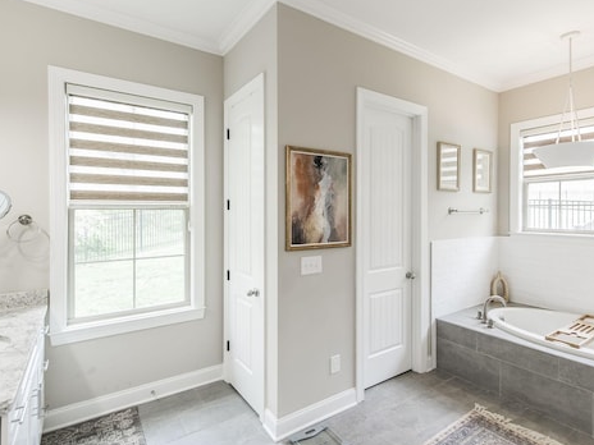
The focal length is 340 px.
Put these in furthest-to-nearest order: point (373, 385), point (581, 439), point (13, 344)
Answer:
point (373, 385)
point (581, 439)
point (13, 344)

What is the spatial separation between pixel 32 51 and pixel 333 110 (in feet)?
6.31

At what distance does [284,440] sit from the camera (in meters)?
2.17

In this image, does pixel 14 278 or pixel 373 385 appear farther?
pixel 373 385

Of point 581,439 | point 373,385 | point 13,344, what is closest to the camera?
point 13,344

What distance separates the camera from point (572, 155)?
2.28 m

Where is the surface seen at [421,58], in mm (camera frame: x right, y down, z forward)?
(1074, -1407, 2824)

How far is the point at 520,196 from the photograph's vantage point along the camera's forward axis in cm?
342

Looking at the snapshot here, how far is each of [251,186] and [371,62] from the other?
51.2 inches

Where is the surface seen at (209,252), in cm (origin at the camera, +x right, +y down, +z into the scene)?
(-70, 24, 288)

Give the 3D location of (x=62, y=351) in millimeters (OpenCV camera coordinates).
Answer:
(-1513, 832, 2406)

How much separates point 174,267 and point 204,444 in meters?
1.23

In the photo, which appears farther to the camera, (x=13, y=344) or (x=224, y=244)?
(x=224, y=244)

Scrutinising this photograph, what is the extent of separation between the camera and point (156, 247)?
108 inches

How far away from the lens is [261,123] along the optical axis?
2272 mm

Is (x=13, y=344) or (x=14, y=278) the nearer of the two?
(x=13, y=344)

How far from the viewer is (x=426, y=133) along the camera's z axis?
9.47 feet

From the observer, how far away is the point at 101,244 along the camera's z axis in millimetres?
2556

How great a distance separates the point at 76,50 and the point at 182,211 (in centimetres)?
127

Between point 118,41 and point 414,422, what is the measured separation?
131 inches

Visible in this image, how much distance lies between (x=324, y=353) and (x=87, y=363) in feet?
5.23

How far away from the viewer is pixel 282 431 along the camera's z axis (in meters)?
2.19

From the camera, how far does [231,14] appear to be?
239 centimetres
